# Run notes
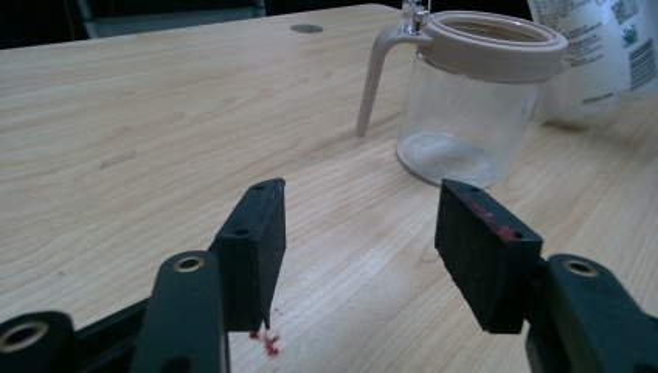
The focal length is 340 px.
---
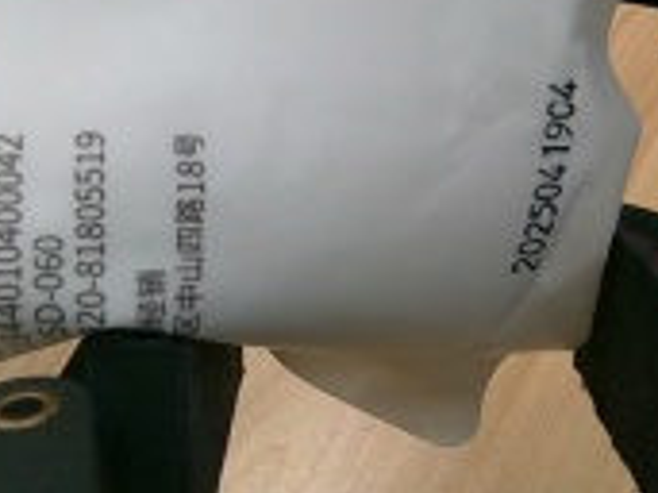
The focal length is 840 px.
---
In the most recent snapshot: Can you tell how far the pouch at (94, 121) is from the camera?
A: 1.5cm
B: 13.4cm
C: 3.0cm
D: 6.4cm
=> D: 6.4cm
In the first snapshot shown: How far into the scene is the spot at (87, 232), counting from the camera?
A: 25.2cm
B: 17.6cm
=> B: 17.6cm
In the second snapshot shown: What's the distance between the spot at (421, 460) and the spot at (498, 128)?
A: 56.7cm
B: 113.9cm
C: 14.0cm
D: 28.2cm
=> C: 14.0cm
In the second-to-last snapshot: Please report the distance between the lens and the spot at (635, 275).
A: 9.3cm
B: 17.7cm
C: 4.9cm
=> B: 17.7cm
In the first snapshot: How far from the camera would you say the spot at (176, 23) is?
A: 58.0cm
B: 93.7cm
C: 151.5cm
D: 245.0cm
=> C: 151.5cm
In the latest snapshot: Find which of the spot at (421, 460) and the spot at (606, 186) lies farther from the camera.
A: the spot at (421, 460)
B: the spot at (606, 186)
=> A: the spot at (421, 460)
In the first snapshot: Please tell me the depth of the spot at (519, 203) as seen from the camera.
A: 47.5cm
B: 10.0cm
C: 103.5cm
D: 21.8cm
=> D: 21.8cm
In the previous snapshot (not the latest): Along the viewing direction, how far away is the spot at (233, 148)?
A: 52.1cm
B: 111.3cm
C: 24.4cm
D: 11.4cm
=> C: 24.4cm
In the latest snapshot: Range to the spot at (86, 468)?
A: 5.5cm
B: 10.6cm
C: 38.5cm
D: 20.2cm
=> A: 5.5cm
